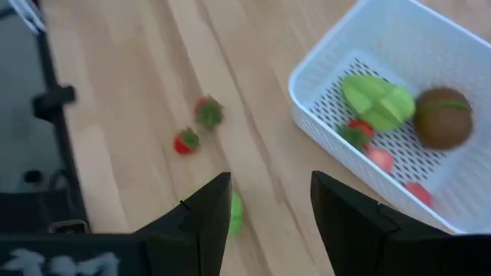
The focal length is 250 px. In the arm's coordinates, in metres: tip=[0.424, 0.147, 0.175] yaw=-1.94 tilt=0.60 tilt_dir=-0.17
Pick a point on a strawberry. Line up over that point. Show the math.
Strawberry: at (186, 140)
Spot straight below the gripper: (277, 191)
Error right in the image: about -0.102 m
Error up in the image: about 0.058 m
Image right, in the arm's axes = (cos(yaw), sin(yaw)) = (cos(-1.94), sin(-1.94)) = (-0.361, -0.933)
Image up, in the arm's axes = (-sin(yaw), cos(yaw)) = (0.933, -0.361)
Move = error right * image right + error up * image up = -0.102 * (-0.361, -0.933) + 0.058 * (0.933, -0.361) = (0.091, 0.074) m
New position = tip + move = (0.424, 0.147) + (0.091, 0.074) = (0.515, 0.221) m
Length of the move = sqrt(0.091^2 + 0.074^2) = 0.117 m
Lined up to begin with (within 0.02 m)? 0.117 >= 0.02, so no
